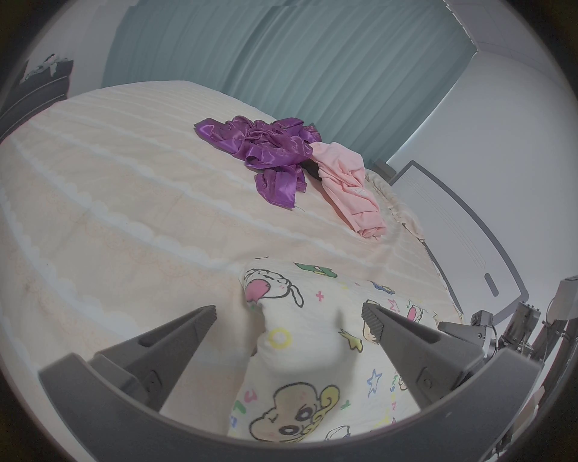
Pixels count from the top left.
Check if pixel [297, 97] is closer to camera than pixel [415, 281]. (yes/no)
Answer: No.
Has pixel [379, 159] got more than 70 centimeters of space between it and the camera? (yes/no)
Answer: Yes.
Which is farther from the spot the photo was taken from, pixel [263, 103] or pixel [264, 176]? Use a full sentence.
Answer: Measured from the camera, the farther of pixel [263, 103] and pixel [264, 176] is pixel [263, 103].
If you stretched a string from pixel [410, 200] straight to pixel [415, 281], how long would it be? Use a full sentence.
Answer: Going straight from pixel [410, 200] to pixel [415, 281] covers 109.9 centimeters.
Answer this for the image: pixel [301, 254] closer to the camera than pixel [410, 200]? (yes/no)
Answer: Yes.
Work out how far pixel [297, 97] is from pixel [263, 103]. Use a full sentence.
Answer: Measured in 3D, the distance from pixel [297, 97] to pixel [263, 103] is 29.4 centimeters.
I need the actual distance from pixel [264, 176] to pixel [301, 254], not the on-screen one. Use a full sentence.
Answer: The distance separating pixel [264, 176] and pixel [301, 254] is roughly 15.7 centimeters.
